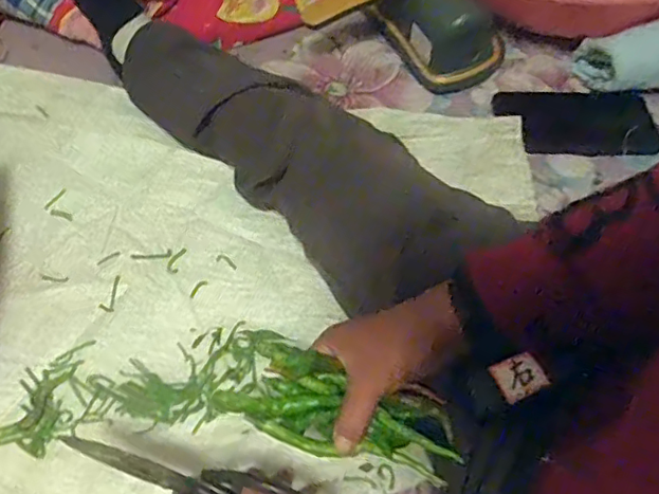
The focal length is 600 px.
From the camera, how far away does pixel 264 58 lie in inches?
28.07

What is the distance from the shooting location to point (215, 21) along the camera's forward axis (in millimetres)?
713

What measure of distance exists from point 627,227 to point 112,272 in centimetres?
45.2

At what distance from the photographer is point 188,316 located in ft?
1.852

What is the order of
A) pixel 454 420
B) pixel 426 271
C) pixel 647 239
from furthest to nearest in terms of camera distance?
pixel 426 271, pixel 454 420, pixel 647 239

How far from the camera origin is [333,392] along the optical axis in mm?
408

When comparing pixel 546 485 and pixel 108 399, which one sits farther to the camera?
pixel 108 399

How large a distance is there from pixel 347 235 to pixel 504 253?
152mm

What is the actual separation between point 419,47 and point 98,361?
48.0cm

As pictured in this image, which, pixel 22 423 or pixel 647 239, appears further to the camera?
pixel 22 423

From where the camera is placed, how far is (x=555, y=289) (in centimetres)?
37.2

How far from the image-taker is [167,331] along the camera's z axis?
558 millimetres

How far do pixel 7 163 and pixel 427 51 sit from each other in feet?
1.611

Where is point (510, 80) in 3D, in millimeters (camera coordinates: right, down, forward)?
(211, -197, 707)

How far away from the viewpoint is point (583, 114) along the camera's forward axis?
68.2 centimetres

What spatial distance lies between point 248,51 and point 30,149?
11.12 inches

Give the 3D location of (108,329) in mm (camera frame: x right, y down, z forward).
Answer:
(-210, 77, 558)

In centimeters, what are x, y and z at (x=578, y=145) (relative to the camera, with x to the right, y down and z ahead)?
(26.6, -11.1, 66.0)

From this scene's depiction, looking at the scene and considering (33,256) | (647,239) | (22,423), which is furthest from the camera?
(33,256)

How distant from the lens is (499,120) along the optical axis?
636mm

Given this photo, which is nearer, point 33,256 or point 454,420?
point 454,420

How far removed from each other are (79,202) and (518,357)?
0.460 meters

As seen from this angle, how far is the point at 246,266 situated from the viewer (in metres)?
0.586
